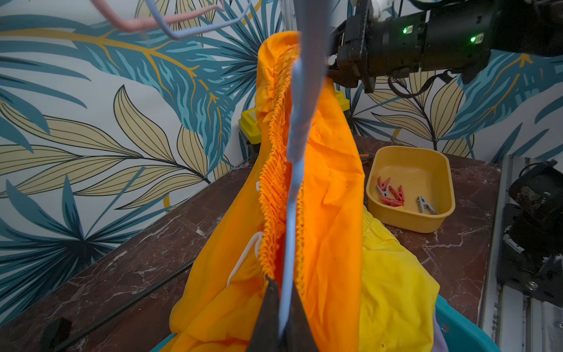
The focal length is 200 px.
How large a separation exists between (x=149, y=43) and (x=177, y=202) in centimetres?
43.5

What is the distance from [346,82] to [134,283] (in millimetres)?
579

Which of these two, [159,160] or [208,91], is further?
[208,91]

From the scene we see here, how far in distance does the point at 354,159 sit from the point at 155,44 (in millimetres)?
591

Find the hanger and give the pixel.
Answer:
(292,213)

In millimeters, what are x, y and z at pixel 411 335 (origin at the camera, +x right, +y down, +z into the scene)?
(141, 162, 212)

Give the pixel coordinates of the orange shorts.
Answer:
(331, 198)

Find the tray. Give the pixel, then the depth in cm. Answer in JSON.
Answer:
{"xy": [411, 223], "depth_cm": 41.7}

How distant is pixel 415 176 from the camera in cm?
55.5

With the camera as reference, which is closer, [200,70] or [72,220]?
[72,220]

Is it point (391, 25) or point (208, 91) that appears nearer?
point (391, 25)

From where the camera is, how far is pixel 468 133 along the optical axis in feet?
1.947

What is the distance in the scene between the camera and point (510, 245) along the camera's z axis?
1.185 ft

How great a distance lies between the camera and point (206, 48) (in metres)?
0.611

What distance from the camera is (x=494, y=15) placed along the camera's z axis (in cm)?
17.8

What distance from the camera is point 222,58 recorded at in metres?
0.657

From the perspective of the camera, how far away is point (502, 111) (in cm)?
52.5

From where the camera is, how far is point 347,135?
24.5 centimetres

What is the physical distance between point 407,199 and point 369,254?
30.2 cm

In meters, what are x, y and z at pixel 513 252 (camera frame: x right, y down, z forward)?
(0.420, 0.130, 0.354)
